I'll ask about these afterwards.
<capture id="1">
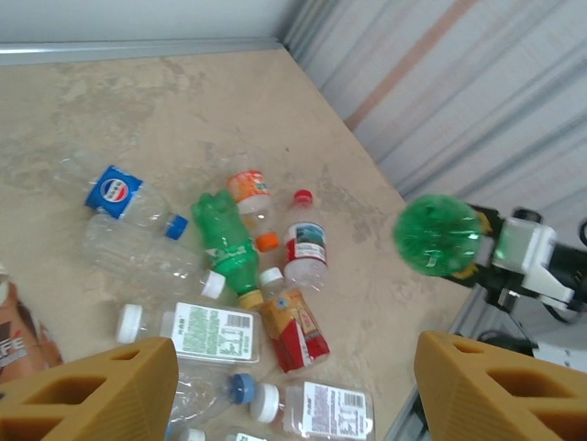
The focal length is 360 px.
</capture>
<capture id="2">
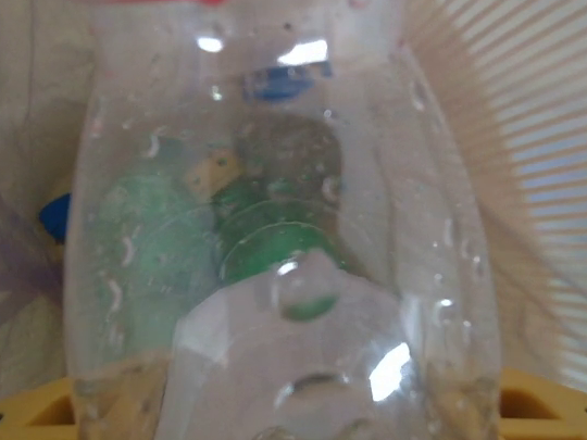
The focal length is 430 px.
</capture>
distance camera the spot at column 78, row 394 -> about 7.2 cm
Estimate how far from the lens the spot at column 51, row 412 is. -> about 6.6 cm
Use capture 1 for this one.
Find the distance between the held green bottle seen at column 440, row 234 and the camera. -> about 25.9 cm
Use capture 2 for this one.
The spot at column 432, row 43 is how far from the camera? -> about 16.7 cm
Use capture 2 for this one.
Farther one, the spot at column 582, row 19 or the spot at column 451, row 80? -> the spot at column 451, row 80
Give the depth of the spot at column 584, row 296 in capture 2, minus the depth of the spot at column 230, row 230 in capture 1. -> -31.9 cm
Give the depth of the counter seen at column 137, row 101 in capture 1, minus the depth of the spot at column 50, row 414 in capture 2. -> 49.1 cm
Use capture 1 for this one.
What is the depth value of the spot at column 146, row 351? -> about 8.1 cm
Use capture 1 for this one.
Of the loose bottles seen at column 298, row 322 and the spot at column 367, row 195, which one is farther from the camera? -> the spot at column 367, row 195
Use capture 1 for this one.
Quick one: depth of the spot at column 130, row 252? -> about 37.9 cm
